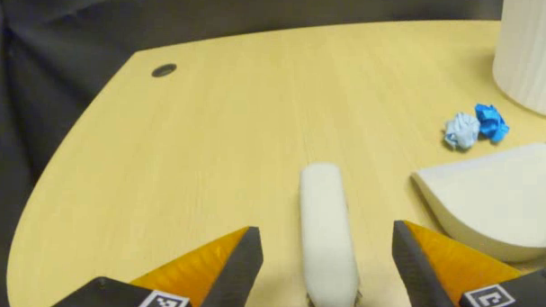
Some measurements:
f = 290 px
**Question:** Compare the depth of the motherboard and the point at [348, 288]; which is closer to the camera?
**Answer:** I can't spot any motherboard.

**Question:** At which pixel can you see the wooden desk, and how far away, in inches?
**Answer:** [248, 104], 16.9 inches

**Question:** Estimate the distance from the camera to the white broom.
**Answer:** Seen from the camera, the white broom lies at a depth of 7.4 inches.

